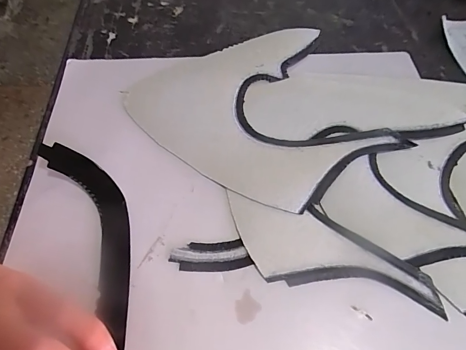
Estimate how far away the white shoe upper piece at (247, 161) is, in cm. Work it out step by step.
Edges: (159, 144), (319, 31)
Physical size ≈ 15.6 cm
Size in the image = √((319 - 159)² + (144 - 31)²) = 196 px
Focal length ≈ 320 px
Depth = focal length · physical size / size in the image = 320 · 15.6 / 196 = 25.5 cm
